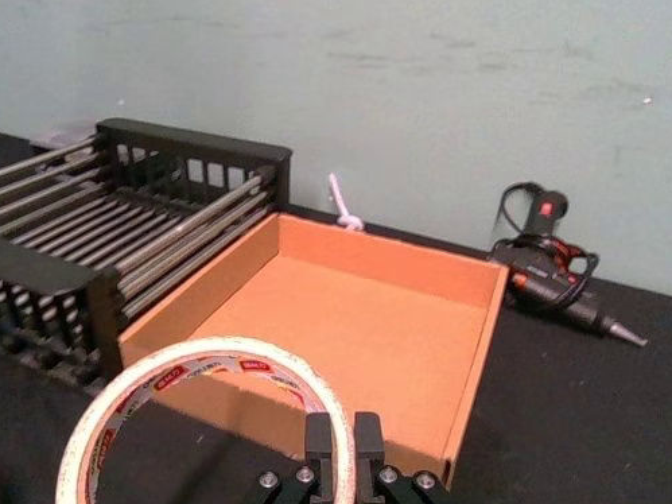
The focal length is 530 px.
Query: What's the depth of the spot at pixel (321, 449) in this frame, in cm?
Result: about 15.8 centimetres
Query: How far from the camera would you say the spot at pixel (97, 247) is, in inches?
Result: about 18.1 inches
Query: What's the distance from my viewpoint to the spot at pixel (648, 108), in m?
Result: about 0.419 metres
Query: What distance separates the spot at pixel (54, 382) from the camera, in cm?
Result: about 33.1 centimetres
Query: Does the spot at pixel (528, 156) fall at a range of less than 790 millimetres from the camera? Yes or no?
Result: yes
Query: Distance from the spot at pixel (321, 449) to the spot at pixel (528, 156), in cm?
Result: about 38.4 centimetres
